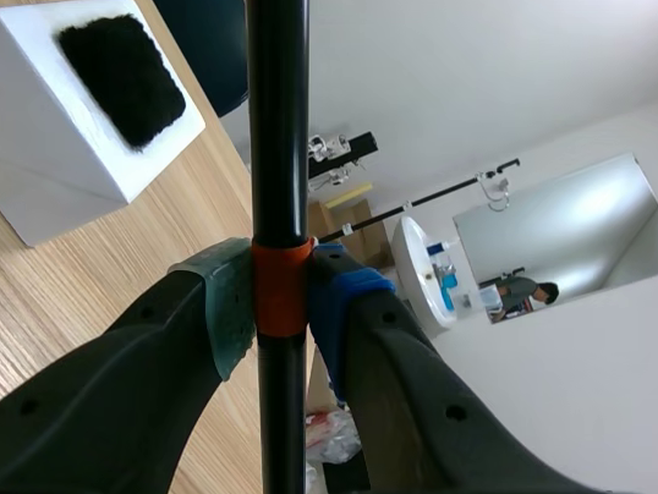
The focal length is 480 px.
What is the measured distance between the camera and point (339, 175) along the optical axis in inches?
80.46

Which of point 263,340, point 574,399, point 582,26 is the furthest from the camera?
point 574,399

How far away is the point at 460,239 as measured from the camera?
105.09 inches

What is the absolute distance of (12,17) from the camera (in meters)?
0.23

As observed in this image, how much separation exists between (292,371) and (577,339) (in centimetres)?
256.4

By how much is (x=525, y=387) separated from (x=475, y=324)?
38.1 centimetres

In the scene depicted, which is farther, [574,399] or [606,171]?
[606,171]

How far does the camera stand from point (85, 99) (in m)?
0.26

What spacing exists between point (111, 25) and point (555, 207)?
2.60m

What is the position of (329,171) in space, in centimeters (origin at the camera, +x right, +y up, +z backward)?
(0.2, 31.2, -199.6)

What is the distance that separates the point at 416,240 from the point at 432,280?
0.747 ft

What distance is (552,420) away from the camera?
2.26 m

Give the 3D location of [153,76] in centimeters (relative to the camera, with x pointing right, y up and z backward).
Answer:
(-12.1, 11.8, -32.7)

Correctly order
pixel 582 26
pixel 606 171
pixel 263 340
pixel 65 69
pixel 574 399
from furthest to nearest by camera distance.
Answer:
1. pixel 606 171
2. pixel 574 399
3. pixel 582 26
4. pixel 65 69
5. pixel 263 340

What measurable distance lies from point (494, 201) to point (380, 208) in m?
0.62

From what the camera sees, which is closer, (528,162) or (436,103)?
(436,103)

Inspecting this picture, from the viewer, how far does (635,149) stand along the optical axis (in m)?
2.44

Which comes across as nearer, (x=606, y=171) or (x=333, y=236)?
(x=333, y=236)

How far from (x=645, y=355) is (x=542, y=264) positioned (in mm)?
624

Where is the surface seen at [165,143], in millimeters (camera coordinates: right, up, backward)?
(-111, 70, -324)

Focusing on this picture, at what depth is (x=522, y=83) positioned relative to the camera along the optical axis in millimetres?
2038

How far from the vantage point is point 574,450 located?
7.230 ft

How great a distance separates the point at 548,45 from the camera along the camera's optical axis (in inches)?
73.12
